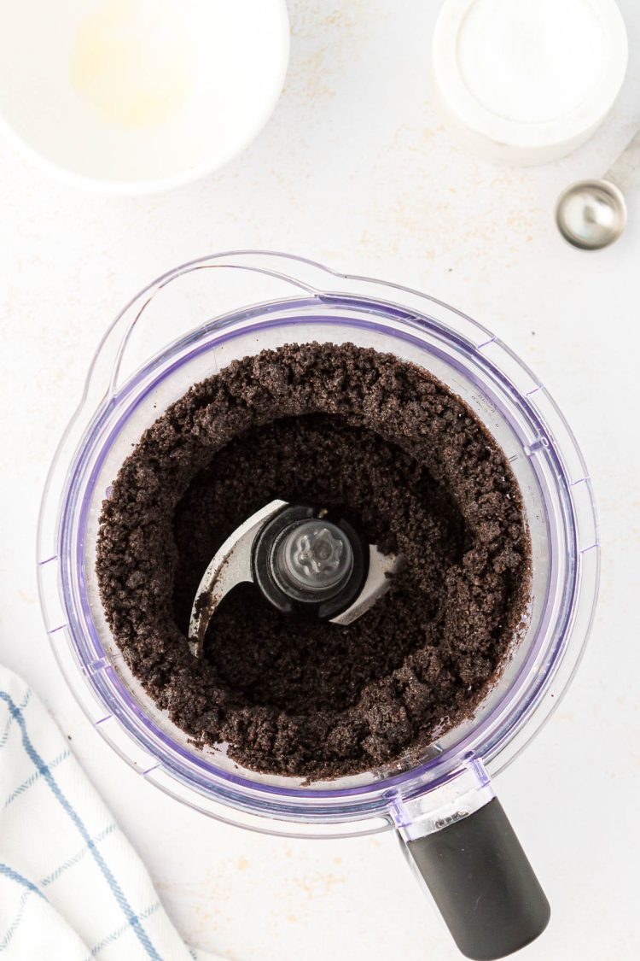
Prompt: Range to the metal blade? Round it.
Response: 52 cm

Prompt: Distance, the dark cookie crumb at pixel x=395, y=506 to the metal blade at pixel x=225, y=574? Round it.
Response: 7 cm

Prompt: what is distance of the dark cookie crumb to the camera
Round it.
Response: 51 cm

Prompt: How far is the surface at x=148, y=607 from where the picture was taken? Round it.
Response: 49 cm

